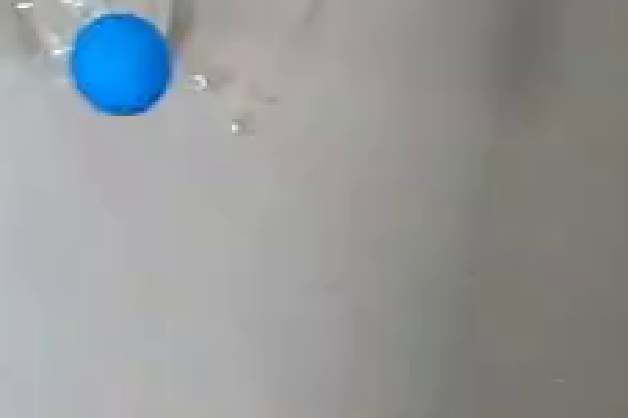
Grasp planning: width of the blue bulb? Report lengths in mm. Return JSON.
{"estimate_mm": 33}

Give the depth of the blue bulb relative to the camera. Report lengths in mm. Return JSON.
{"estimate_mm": 354}

